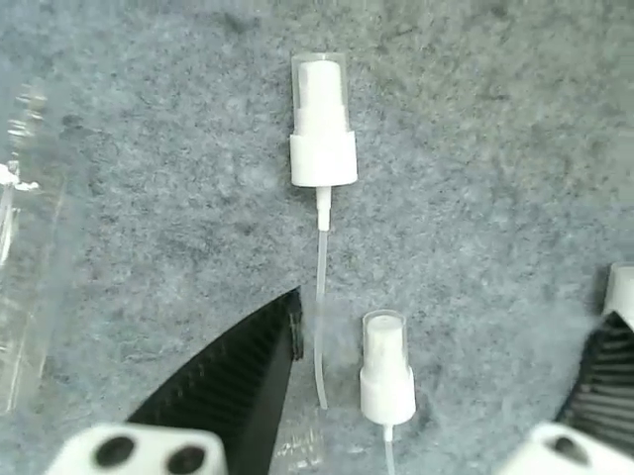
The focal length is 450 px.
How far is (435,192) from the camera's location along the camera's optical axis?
6.74 inches

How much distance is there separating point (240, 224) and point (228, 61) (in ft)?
0.185

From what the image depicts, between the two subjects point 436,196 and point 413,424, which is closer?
point 436,196

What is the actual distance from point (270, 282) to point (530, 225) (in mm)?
106

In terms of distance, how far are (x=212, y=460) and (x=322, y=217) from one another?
10.5cm

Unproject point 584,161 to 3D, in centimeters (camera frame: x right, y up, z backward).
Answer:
(10.4, 2.9, -17.4)

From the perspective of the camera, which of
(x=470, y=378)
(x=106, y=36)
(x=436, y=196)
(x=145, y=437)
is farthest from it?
(x=470, y=378)

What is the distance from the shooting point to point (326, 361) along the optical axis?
0.624 ft

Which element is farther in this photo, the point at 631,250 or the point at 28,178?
the point at 631,250

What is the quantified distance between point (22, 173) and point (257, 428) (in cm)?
12.3

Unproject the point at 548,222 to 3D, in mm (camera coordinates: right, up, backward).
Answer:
(93, 5, -181)

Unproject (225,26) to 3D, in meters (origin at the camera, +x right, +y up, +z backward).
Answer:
(-0.030, 0.068, -0.146)

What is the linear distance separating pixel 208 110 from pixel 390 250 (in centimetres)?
8.6

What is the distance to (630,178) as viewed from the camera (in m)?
0.178

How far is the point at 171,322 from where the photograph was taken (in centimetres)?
17.6

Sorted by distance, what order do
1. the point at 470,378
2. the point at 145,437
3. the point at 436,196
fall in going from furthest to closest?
1. the point at 470,378
2. the point at 436,196
3. the point at 145,437

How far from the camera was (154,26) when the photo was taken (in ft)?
0.470

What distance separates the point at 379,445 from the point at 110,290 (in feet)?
0.449

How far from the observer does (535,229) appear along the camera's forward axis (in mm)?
181

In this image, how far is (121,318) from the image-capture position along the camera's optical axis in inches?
6.81

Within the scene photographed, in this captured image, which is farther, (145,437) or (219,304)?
(219,304)

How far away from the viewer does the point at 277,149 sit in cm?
16.0

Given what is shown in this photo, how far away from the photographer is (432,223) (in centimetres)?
17.5
